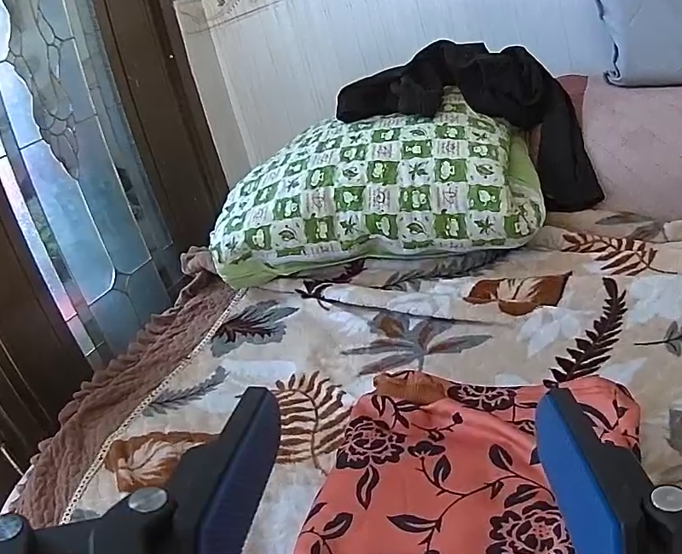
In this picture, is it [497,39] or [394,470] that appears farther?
[497,39]

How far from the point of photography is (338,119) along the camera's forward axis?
2.835 feet

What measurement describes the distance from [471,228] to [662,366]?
0.32 meters

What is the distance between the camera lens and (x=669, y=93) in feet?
2.25

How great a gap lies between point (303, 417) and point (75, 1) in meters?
1.05

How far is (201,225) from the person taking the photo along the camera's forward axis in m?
1.36

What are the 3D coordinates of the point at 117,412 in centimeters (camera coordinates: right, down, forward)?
(-29.9, 17.9, 63.3)

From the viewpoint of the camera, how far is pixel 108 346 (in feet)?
3.67

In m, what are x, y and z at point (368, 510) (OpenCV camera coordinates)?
(0.017, 0.172, 0.359)

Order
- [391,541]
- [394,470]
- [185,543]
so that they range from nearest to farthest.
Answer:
[185,543], [391,541], [394,470]

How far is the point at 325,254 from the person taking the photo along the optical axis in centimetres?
77.1

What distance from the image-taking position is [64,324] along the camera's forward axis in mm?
1009

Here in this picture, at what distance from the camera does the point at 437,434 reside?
43.5 centimetres

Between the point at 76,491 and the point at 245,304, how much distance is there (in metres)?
0.40

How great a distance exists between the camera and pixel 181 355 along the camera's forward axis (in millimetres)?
736

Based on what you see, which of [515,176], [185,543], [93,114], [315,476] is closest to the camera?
[185,543]

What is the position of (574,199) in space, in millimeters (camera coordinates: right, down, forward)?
(344, -115, 717)

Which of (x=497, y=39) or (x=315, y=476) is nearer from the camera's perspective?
(x=315, y=476)

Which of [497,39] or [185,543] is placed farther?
[497,39]

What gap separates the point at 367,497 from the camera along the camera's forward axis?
0.37 metres

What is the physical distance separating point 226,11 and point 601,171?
1.03 m

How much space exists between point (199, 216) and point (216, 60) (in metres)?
0.43

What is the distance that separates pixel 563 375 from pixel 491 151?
1.138 feet
